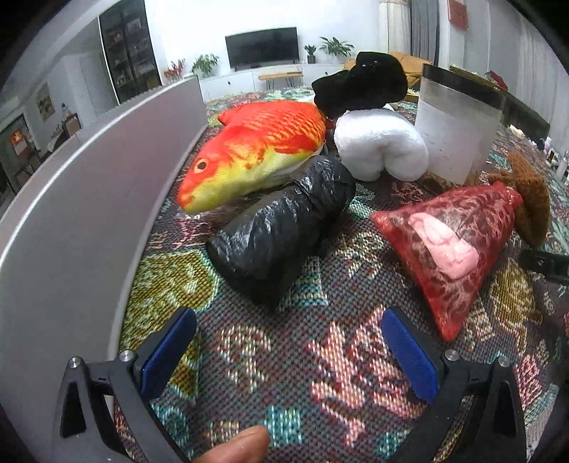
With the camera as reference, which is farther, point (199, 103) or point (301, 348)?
point (199, 103)

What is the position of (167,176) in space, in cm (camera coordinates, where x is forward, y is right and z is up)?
(21.8, -13.9, 7.9)

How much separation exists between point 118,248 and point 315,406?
17.3 cm

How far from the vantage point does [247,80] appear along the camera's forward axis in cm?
212.8

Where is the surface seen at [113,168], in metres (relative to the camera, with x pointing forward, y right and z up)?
(0.125, -0.138, 0.060)

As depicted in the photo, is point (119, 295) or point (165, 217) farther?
point (165, 217)

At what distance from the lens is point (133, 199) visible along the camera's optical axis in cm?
15.7

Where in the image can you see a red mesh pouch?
(452, 246)

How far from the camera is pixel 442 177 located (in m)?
0.169

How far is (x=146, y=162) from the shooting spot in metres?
0.175

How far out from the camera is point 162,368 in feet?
0.219

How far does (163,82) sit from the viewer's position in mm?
2016

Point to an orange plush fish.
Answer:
(256, 150)

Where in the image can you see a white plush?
(381, 146)

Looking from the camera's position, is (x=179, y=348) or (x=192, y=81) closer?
(x=179, y=348)

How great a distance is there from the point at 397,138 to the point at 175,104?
0.266 meters

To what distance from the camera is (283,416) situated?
0.279 feet

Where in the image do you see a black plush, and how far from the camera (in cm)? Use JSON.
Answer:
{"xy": [363, 84], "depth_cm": 15.2}

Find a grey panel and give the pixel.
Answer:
[89,199]

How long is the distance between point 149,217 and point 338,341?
0.638 ft

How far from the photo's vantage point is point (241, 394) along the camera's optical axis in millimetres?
94

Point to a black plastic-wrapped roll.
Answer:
(281,232)

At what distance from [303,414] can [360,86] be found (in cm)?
24.8
